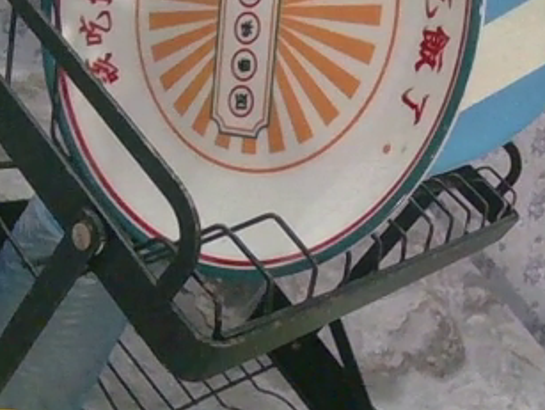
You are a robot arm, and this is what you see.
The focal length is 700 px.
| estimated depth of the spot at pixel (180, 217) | 7.6 in |
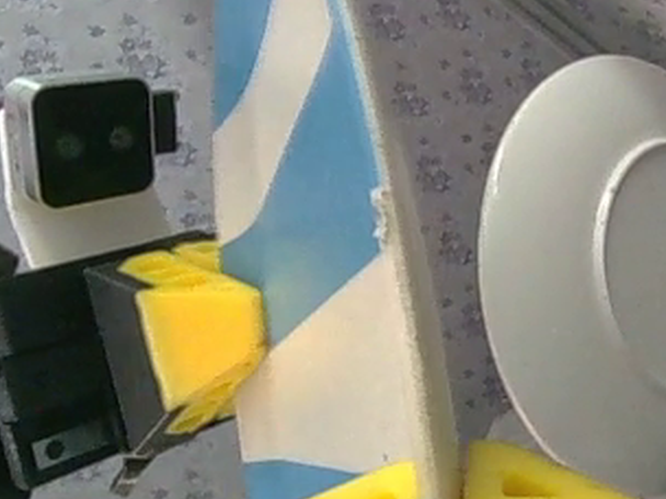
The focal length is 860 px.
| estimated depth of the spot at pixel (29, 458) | 11.4 in |
